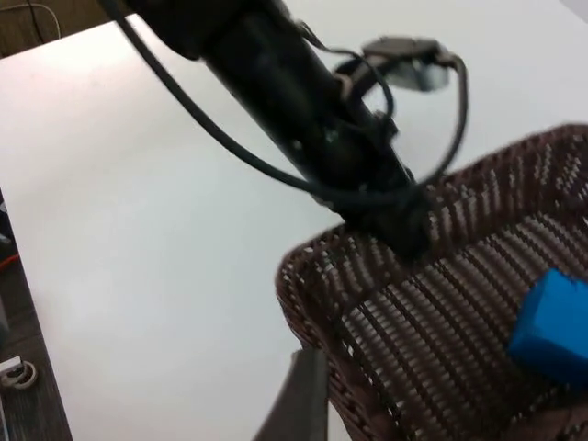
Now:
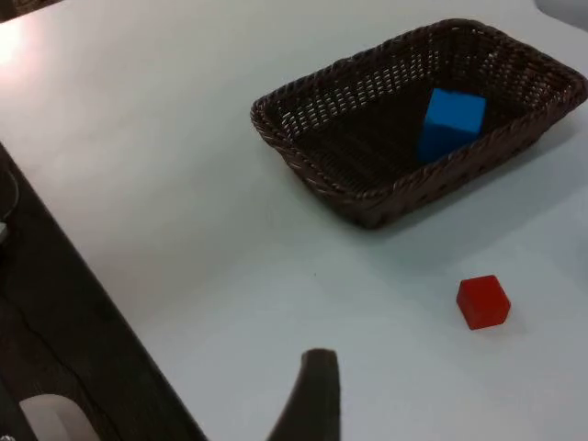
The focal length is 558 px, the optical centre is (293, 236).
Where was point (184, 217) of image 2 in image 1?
[210, 428]
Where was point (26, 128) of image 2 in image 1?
[52, 229]
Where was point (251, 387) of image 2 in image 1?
out of view
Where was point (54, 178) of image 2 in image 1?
[71, 324]
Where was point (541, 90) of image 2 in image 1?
out of view
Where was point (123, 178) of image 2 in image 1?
[149, 343]
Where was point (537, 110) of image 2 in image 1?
out of view
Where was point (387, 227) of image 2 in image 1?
out of view
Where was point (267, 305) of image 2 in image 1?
out of view
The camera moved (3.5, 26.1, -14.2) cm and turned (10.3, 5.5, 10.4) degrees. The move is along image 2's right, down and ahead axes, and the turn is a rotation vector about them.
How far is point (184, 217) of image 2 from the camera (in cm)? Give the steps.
Match in image 1: (210, 428)
Lens distortion: small
With the camera's turn undone = (210, 428) rotated by (-10.3, -5.5, -10.4) degrees = (195, 572)
Shift in y = 572 - 217 = 355 px
Pixels from centre = 572 - 236 = 336 px
Depth = (focal length * move down - pixels from centre * move ahead) / shift = (558 * 26.1 - 336 * (-14.2)) / 355 = (14563.8 - (-4771.2)) / 355 = 19335 / 355 = 54.5 cm
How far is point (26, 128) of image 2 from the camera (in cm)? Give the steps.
Match in image 1: (52, 229)
Lens distortion: small
With the camera's turn undone = (52, 229) rotated by (-10.3, -5.5, -10.4) degrees = (-8, 384)
Shift in y = 384 - 128 = 256 px
Pixels from centre = 384 - 236 = 148 px
Depth = (focal length * move down - pixels from centre * move ahead) / shift = (558 * 26.1 - 148 * (-14.2)) / 256 = (14563.8 - (-2101.6)) / 256 = 16665.4 / 256 = 65.1 cm
